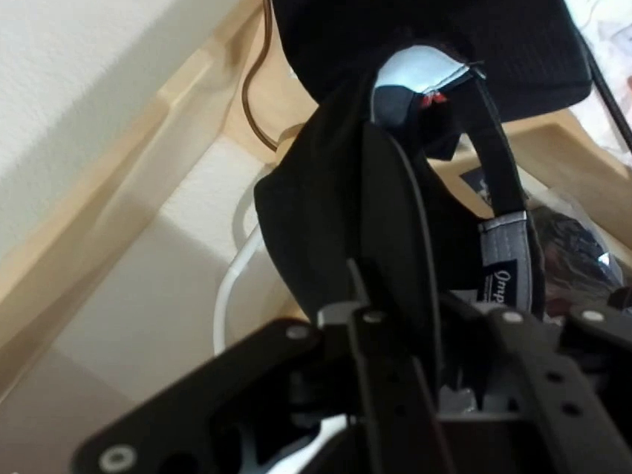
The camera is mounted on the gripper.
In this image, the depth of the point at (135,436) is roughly 87 mm.
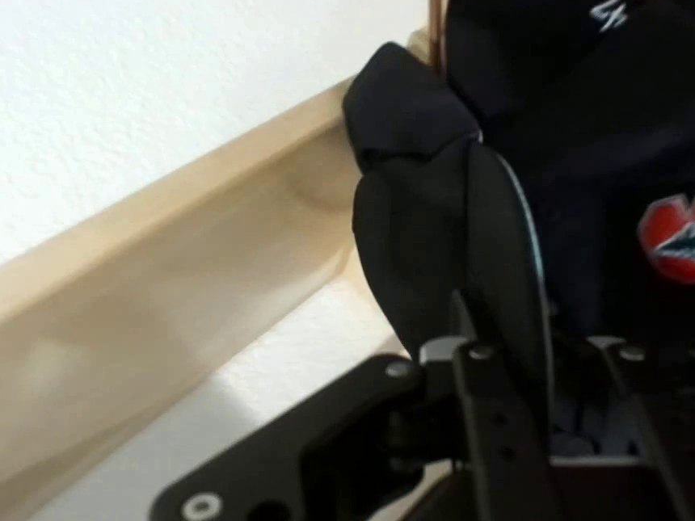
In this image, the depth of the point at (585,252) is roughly 223 mm.
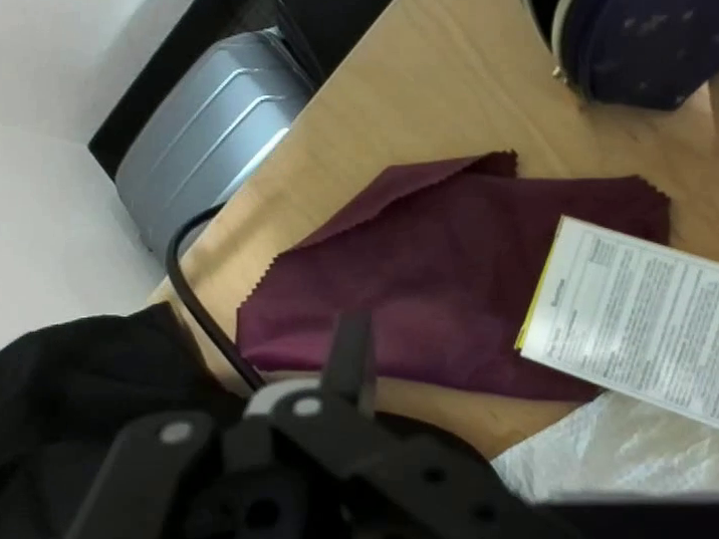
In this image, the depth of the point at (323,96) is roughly 340 mm.
